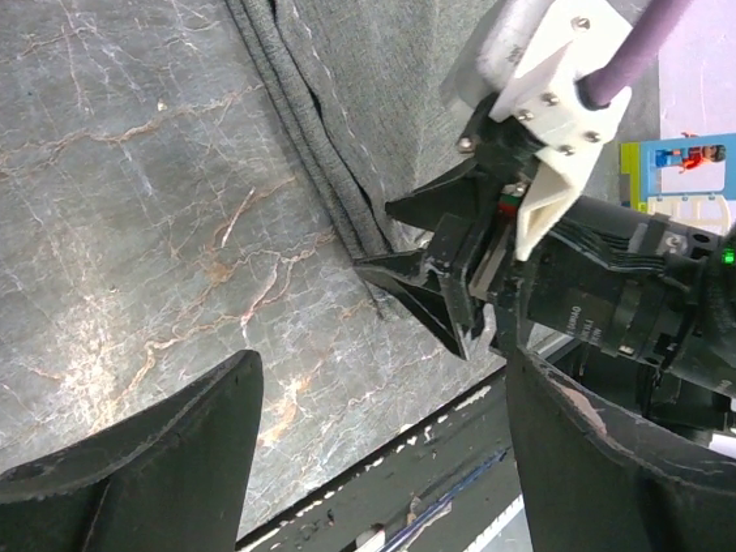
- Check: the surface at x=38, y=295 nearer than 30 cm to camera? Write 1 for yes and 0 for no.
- 1
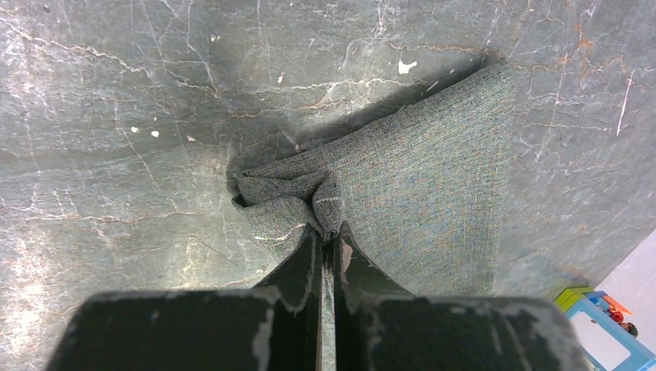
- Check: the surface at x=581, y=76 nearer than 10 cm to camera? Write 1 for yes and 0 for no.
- 0
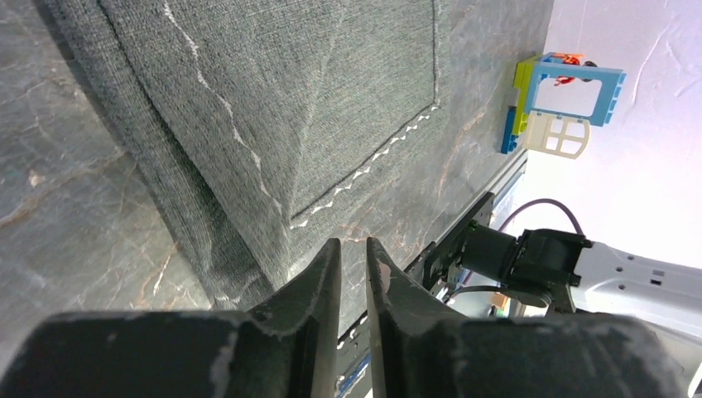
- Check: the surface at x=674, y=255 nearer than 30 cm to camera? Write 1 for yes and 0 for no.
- 0
